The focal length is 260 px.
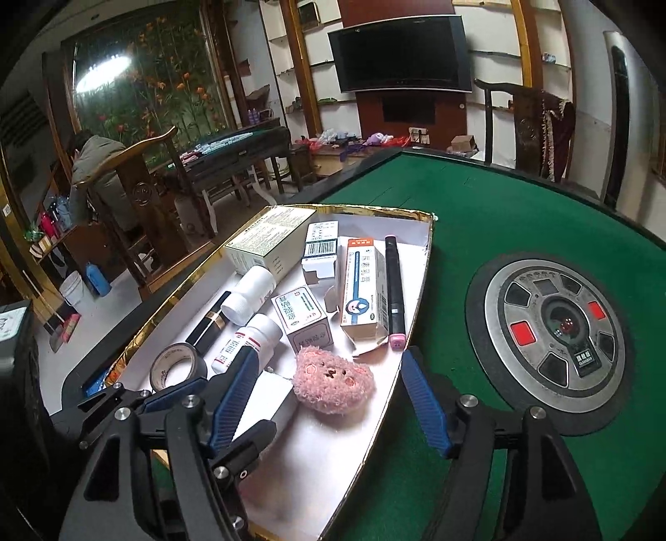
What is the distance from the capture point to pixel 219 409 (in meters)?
0.071

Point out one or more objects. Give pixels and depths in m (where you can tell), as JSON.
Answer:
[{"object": "round metal control panel", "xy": [557, 328]}, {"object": "black pen", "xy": [393, 287], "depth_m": 0.226}, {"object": "gold-rimmed white tray", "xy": [420, 266]}, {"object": "pink plush bear", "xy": [333, 385], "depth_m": 0.149}, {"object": "tape roll", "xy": [176, 368], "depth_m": 0.213}]

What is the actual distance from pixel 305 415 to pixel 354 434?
0.126 feet

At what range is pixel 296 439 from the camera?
0.153 m

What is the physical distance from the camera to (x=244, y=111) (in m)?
2.591

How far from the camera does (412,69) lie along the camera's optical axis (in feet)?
4.727

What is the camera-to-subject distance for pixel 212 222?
1693 mm

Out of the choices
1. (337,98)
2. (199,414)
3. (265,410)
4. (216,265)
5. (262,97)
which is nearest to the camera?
(199,414)

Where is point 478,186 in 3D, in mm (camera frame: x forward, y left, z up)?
(400, -282, 182)

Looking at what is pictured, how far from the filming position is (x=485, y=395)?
0.491ft

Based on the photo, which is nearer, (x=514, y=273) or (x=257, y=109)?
(x=514, y=273)

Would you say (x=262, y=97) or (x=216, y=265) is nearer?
(x=216, y=265)

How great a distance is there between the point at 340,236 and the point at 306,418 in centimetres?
21.4

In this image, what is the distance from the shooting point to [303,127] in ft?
8.459

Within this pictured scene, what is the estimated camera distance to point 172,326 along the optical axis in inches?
9.29

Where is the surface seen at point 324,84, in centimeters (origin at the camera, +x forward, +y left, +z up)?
(209.4, 4.8, 207.1)

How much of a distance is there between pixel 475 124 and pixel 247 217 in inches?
83.53

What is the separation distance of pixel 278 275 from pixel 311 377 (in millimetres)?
142
